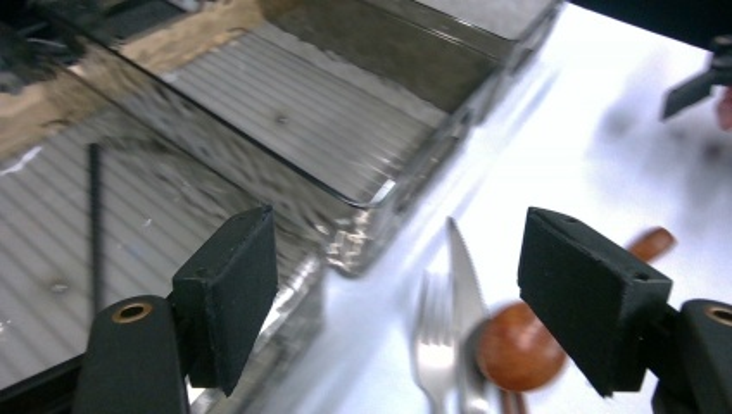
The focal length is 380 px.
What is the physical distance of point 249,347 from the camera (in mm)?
80

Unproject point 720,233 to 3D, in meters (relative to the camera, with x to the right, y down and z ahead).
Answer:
(0.261, 0.020, 0.274)

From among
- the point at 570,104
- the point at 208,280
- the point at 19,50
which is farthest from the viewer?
the point at 570,104

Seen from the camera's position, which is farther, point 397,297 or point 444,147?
point 444,147

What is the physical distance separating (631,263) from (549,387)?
16.4 cm

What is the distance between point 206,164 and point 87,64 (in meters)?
0.10

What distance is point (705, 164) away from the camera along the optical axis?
315mm

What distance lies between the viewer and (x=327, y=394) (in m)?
0.19

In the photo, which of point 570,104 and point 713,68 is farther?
point 570,104

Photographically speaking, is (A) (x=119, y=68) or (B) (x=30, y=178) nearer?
(A) (x=119, y=68)

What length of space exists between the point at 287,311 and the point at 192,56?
0.29m

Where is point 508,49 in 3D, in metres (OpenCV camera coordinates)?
(0.098, -0.109, 0.257)

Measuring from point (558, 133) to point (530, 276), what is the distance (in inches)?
10.66

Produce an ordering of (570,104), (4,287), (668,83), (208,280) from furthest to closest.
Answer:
(668,83)
(570,104)
(4,287)
(208,280)

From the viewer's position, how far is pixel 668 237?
0.845ft

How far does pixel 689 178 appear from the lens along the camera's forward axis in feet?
1.00

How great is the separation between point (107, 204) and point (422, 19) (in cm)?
24.4

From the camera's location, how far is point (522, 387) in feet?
0.61

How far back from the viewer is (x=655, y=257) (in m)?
0.25

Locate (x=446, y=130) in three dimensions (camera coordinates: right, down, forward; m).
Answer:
(0.043, -0.041, 0.200)

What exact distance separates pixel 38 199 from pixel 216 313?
9.71 inches

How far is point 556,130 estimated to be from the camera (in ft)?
1.06

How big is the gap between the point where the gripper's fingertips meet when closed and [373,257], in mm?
116

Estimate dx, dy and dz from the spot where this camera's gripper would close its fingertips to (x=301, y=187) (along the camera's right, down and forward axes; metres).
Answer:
(-0.041, -0.017, 0.065)

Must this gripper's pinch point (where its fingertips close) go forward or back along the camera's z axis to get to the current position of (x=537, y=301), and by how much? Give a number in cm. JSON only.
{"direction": "back", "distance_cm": 2.3}

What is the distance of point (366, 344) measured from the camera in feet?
0.67

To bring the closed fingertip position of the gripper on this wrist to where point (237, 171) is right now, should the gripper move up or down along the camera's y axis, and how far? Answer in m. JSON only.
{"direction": "up", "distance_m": 0.028}
